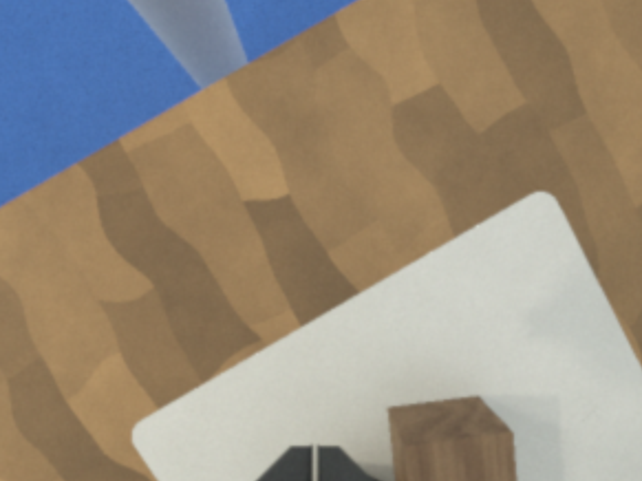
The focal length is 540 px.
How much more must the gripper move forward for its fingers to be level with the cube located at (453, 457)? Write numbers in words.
Ten centimetres
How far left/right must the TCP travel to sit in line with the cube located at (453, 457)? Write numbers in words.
Right seven centimetres
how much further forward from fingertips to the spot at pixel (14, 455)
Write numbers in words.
Fifteen centimetres
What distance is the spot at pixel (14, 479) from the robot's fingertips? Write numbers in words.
Twenty-five centimetres
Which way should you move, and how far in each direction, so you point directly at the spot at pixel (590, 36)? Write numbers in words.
Right fifteen centimetres / up seventeen centimetres
